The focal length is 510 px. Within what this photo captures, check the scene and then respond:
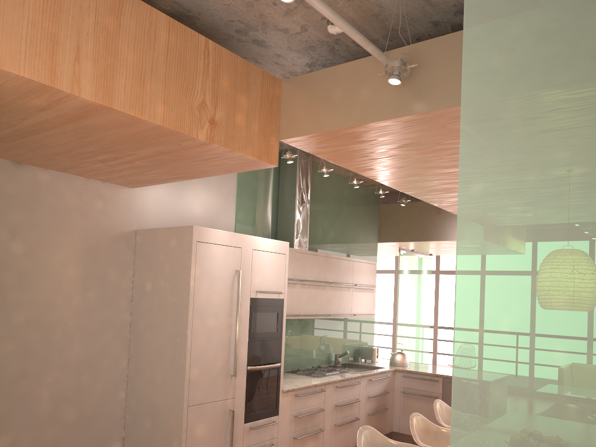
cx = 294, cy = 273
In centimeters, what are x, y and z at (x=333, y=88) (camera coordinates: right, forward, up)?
(24, 314, 113)

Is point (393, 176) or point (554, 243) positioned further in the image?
point (393, 176)

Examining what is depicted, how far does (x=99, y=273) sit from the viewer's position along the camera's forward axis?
4.09m

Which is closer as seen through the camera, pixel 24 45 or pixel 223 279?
pixel 24 45

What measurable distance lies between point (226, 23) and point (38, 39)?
129cm

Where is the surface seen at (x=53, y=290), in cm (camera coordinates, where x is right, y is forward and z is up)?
(-178, 380, -13)

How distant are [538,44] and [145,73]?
1.84m

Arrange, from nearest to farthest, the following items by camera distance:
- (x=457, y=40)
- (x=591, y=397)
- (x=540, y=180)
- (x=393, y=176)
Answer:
(x=591, y=397), (x=540, y=180), (x=457, y=40), (x=393, y=176)

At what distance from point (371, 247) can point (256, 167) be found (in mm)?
4353

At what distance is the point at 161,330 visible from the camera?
4.07 metres

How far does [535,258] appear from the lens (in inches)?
55.2

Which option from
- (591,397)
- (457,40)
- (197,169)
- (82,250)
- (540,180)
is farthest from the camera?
(82,250)

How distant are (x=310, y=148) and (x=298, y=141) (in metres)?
0.18

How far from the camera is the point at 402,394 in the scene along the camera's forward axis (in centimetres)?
654

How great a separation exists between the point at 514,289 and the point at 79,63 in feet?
6.64

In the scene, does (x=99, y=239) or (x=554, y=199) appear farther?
(x=99, y=239)

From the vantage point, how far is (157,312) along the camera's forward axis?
13.5 feet

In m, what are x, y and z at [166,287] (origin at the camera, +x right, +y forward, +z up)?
(-1.01, 4.07, -0.11)

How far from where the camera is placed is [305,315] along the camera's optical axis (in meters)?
5.54

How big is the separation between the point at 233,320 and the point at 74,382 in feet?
4.26

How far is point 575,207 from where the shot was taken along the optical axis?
135cm

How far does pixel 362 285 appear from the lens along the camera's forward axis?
6.48m

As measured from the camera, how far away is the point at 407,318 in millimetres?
8599
